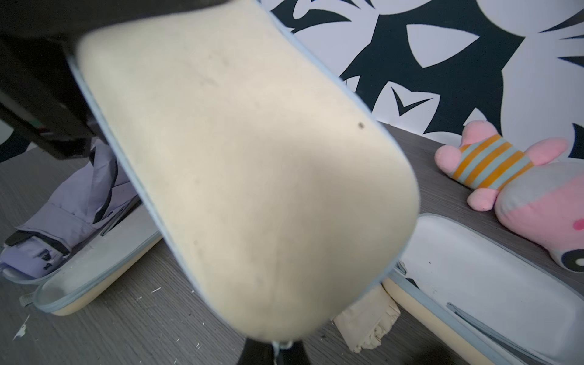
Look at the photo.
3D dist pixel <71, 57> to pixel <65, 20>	1.1 centimeters
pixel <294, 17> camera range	49.5 centimeters
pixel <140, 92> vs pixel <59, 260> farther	pixel <59, 260>
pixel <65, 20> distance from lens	6.2 centimeters
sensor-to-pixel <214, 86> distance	6.6 centimeters
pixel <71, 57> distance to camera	6.9 centimeters
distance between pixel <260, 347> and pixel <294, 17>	60.8 centimeters
